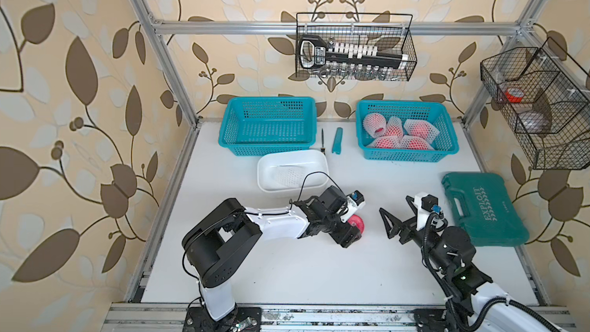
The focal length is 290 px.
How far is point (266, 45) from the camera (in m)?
1.000
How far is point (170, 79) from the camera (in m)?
1.081
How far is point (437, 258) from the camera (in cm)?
67.5
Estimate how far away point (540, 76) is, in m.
0.827
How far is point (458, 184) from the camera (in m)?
0.972
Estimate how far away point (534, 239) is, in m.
0.894
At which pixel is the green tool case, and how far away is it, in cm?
(485, 209), 90.4 cm
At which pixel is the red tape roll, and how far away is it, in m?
(514, 95), 0.820 m
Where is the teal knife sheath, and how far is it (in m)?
(337, 143), 1.156 m
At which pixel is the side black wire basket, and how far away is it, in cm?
(561, 120), 74.5 cm
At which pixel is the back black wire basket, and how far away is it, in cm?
(335, 46), 82.6 cm
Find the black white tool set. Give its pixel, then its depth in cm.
(315, 51), 84.7 cm
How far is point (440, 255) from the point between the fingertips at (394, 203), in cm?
18.9
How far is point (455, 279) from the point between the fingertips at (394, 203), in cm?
23.2
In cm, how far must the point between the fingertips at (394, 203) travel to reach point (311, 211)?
25.6
